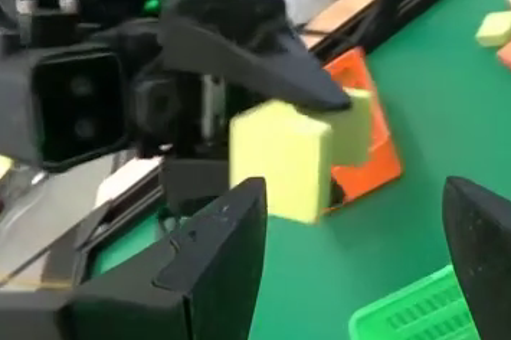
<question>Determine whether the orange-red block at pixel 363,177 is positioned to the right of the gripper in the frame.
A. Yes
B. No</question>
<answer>A</answer>
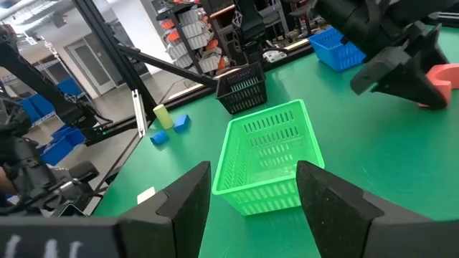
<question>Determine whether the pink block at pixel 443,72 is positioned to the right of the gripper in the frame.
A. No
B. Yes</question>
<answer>B</answer>
